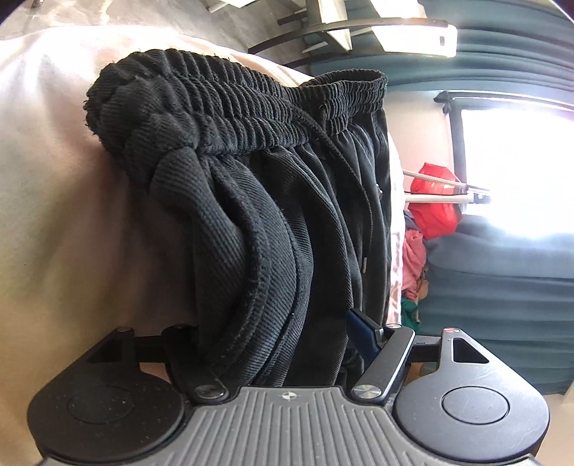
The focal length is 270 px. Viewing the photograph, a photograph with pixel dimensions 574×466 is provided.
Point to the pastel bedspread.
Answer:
[54,179]

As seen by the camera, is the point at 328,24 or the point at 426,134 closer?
the point at 328,24

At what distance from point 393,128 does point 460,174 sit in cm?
53.0

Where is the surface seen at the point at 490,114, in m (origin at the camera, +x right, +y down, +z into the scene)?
(1.316, -0.879, 1.225)

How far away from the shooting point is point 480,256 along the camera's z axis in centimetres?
138.9

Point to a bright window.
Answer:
(517,161)

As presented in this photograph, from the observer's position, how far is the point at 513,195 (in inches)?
50.63

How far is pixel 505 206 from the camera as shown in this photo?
4.368 feet

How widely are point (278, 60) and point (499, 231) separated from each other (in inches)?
65.48

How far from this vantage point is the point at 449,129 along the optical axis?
4.533 feet

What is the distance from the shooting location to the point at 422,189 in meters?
1.288

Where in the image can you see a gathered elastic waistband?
[230, 108]

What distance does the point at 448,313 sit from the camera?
1.609 m

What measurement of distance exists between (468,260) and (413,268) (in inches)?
16.61

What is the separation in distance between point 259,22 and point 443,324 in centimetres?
228.5

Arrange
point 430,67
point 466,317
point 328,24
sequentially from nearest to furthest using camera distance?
1. point 328,24
2. point 430,67
3. point 466,317

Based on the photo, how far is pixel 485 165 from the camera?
135.8cm

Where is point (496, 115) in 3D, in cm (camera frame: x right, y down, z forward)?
(135.2, -87.1, 120.3)

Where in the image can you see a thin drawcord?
(365, 201)

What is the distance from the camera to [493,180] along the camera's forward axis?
1.351 m
